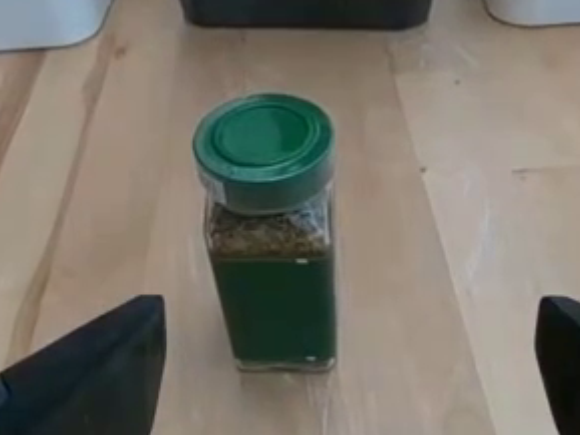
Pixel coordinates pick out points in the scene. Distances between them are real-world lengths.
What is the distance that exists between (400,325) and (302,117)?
112 mm

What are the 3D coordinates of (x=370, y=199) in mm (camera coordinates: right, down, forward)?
(41, -9, 331)

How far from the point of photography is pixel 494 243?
0.304m

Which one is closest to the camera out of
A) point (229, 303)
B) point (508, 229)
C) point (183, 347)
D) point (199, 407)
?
point (229, 303)

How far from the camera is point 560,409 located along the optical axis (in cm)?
9.9

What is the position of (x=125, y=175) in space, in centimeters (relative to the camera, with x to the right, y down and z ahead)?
(-9.1, -2.3, 36.0)

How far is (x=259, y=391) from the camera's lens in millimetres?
259

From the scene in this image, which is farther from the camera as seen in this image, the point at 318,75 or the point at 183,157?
the point at 318,75

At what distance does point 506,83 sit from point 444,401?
0.222m

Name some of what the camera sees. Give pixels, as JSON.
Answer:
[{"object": "green-lidded square glass jar", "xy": [269, 231]}]

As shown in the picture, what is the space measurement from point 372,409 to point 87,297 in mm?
139

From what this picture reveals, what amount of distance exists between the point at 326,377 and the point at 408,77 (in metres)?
0.218

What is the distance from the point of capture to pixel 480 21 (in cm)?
44.9

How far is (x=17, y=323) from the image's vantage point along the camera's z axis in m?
0.292

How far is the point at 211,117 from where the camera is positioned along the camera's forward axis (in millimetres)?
211

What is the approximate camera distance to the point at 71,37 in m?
0.459

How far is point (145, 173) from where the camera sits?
36.0 centimetres

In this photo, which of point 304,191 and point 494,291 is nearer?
point 304,191
